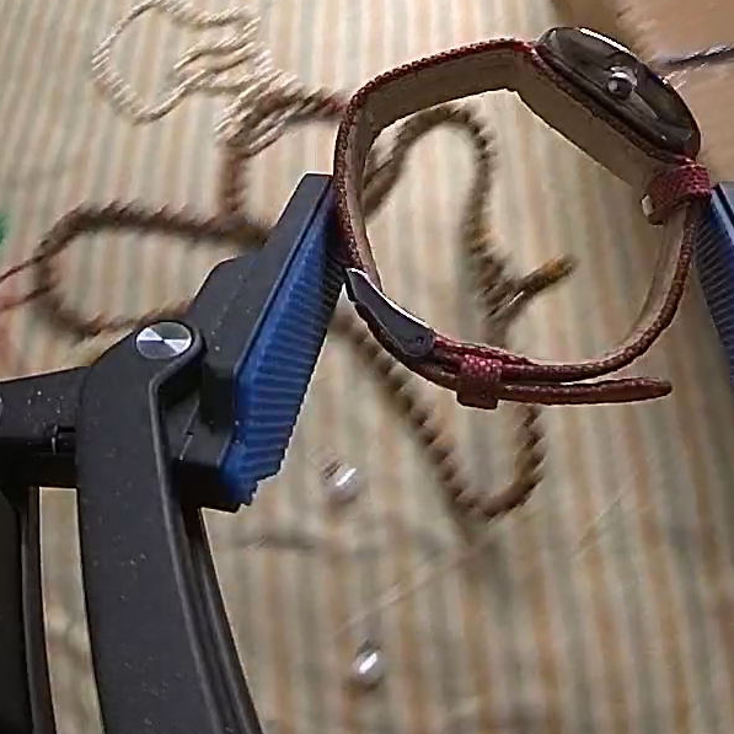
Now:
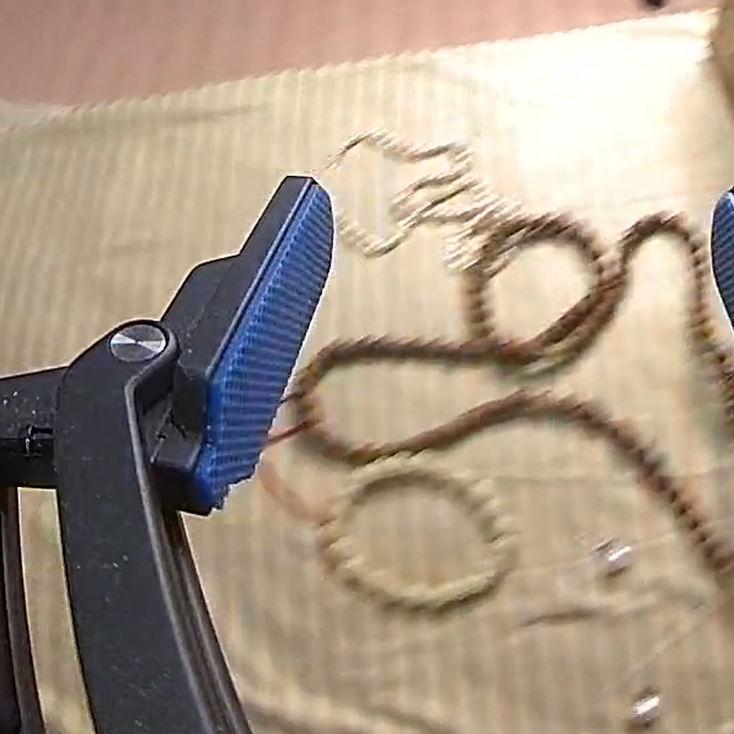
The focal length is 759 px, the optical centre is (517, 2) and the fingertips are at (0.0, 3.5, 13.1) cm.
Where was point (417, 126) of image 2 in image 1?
out of view
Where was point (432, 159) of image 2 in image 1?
[219, 28]
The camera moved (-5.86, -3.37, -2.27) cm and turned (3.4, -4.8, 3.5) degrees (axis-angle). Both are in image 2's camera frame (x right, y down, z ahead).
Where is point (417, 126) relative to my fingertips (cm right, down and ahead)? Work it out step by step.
In image 1: out of view, so can't triangulate
Depth: about 33.6 cm
Right of the camera = (x - centre x) * depth / focal length = (417 - 517) * 33.6 / 759 = -4.4 cm
Down from the camera = (y - centre y) * depth / focal length = (126 - 2) * 33.6 / 759 = 5.5 cm
From the fingertips = (right, down, depth) - fingertips = (-4.4, 5.5, 33.6) - (0.0, 3.5, 13.1) = (-4.4, 2.0, 20.5) cm
Between the fingers? no
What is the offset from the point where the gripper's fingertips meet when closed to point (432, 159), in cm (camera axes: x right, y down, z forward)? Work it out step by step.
In image 1: (219, 28)
Lens distortion: too large to triangulate
Depth: about 32.3 cm
Right of the camera = (x - centre x) * depth / focal length = (432 - 517) * 32.3 / 759 = -3.6 cm
Down from the camera = (y - centre y) * depth / focal length = (159 - 2) * 32.3 / 759 = 6.7 cm
From the fingertips = (right, down, depth) - fingertips = (-3.6, 6.7, 32.3) - (0.0, 3.5, 13.1) = (-3.6, 3.2, 19.2) cm
Between the fingers? no
